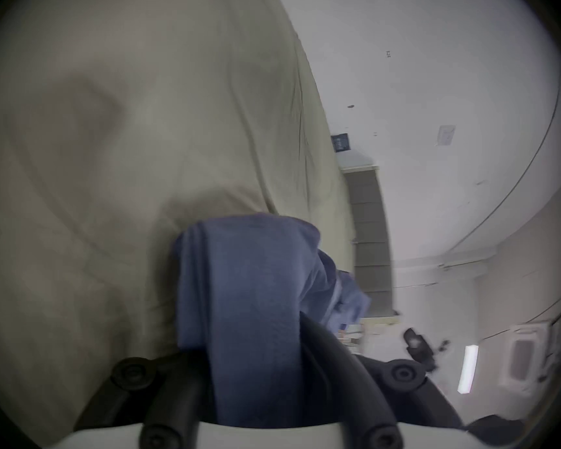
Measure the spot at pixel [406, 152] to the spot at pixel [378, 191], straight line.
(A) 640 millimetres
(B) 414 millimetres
B
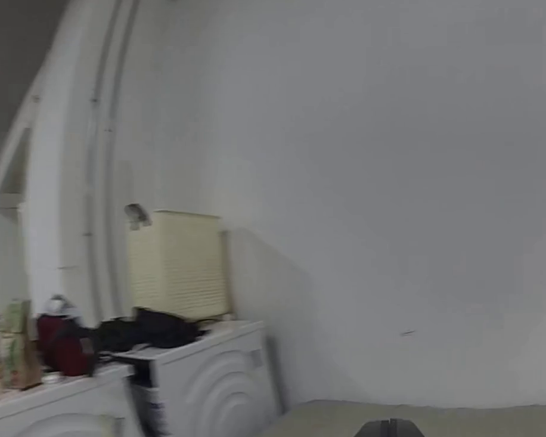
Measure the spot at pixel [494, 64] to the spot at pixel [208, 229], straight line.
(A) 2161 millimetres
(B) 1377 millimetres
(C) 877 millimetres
B
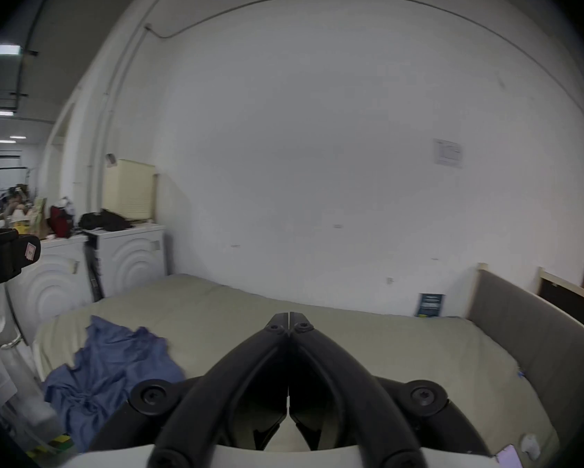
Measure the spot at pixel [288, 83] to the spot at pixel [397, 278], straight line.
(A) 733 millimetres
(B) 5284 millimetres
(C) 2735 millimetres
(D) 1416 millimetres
D
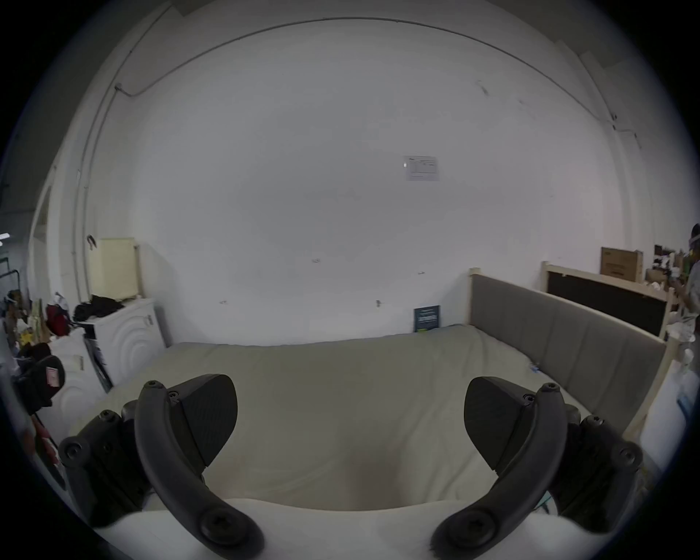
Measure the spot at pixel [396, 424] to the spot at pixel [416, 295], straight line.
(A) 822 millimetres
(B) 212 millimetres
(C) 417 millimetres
A
